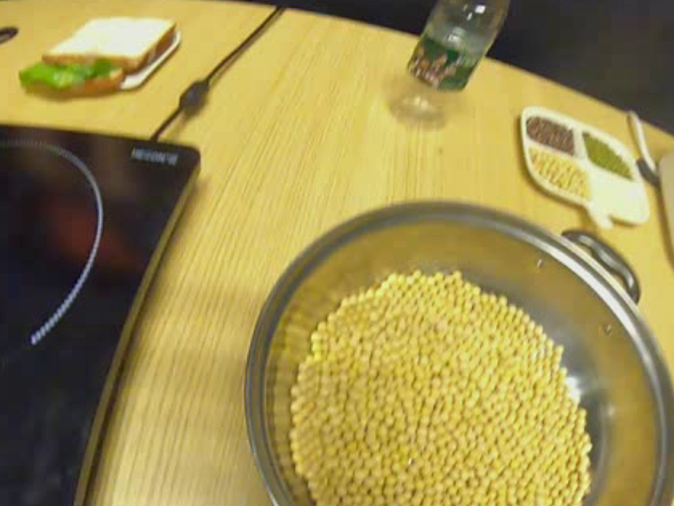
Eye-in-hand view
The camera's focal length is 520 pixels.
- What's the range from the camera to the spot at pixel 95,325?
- 25.2 centimeters.
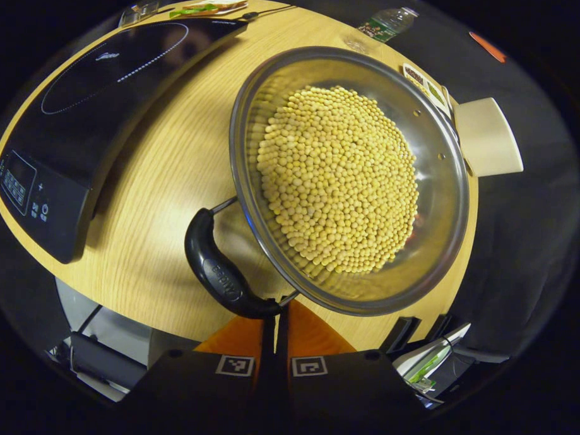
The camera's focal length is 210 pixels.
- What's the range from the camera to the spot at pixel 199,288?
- 16.3 centimeters.
